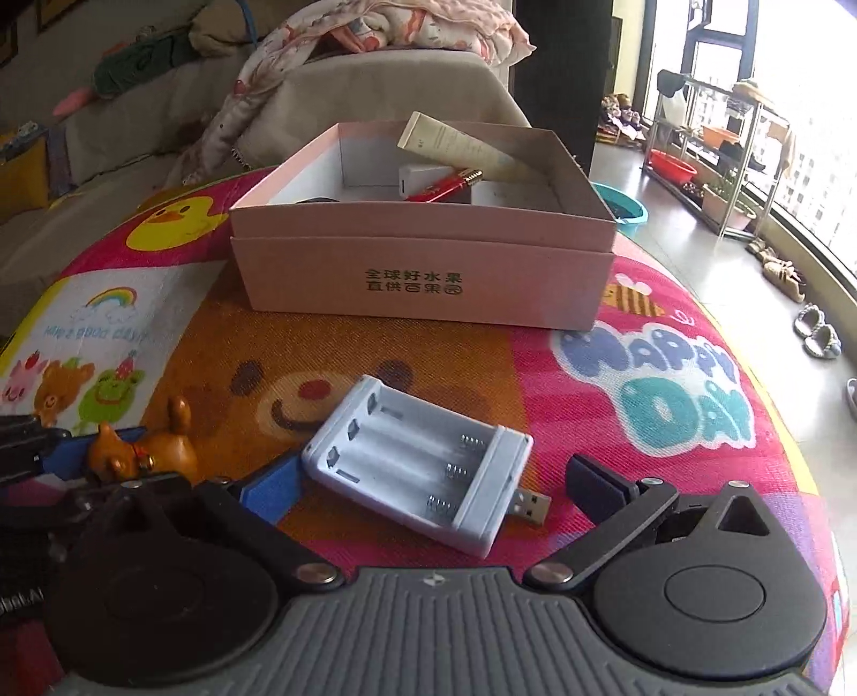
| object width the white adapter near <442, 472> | 43 mm |
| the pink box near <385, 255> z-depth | 191 mm |
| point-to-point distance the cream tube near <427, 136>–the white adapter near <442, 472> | 282 mm |
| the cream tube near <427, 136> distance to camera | 298 mm |
